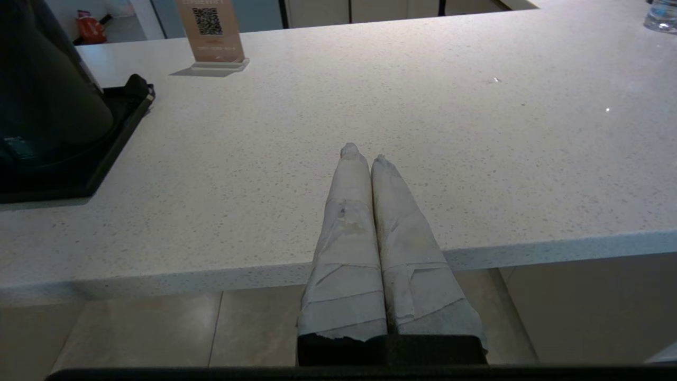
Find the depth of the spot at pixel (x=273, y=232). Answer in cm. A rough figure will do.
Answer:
Roughly 34 centimetres.
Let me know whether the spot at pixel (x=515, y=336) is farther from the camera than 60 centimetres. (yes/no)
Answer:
Yes
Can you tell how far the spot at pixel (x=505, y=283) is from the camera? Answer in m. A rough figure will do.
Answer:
Around 1.19 metres.
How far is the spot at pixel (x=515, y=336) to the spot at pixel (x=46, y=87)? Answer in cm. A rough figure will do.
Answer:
They're about 128 centimetres apart.
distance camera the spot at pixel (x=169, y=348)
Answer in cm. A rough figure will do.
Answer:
Approximately 112 centimetres.
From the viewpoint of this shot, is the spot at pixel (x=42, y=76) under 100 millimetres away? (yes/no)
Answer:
No
